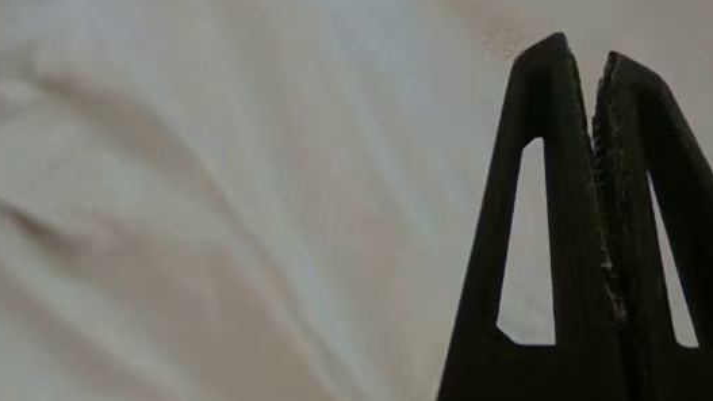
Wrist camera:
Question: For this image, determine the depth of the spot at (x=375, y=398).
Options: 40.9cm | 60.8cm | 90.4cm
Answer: 40.9cm

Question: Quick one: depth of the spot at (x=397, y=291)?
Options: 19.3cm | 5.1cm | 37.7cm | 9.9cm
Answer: 37.7cm

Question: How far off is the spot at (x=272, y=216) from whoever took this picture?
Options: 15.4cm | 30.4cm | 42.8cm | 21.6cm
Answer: 42.8cm

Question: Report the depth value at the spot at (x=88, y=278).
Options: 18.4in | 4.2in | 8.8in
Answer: 18.4in

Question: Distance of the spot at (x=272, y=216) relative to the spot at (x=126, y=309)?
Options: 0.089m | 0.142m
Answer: 0.089m

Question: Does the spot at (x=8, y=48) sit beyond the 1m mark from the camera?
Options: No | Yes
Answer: No

